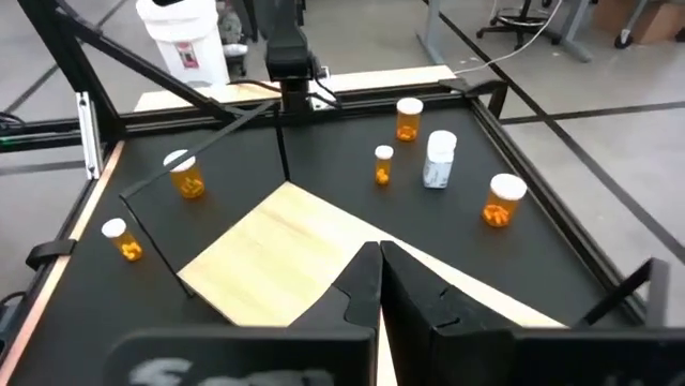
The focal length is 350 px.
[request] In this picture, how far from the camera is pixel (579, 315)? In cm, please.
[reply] 40.9 cm
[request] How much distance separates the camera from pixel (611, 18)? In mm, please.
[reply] 3033 mm
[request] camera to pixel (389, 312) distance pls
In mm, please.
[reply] 87 mm
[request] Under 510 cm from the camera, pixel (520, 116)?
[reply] yes
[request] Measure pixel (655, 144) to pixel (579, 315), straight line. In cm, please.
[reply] 225.6 cm
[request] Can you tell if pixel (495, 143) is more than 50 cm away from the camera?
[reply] yes
